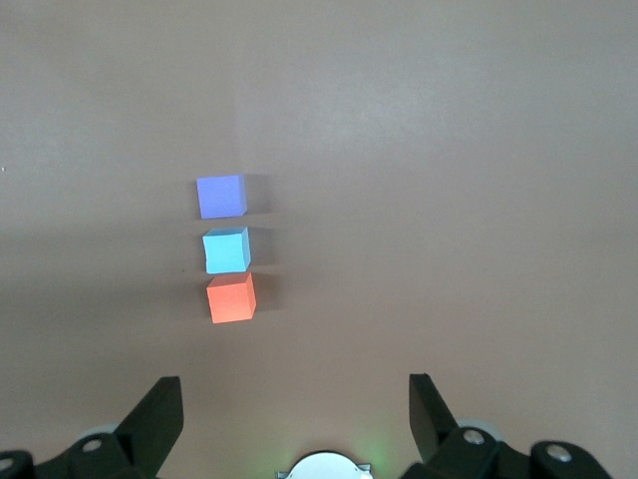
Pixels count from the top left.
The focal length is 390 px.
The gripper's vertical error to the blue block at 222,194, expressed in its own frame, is 8.1 centimetres up.
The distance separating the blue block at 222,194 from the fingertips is 44.8 centimetres.
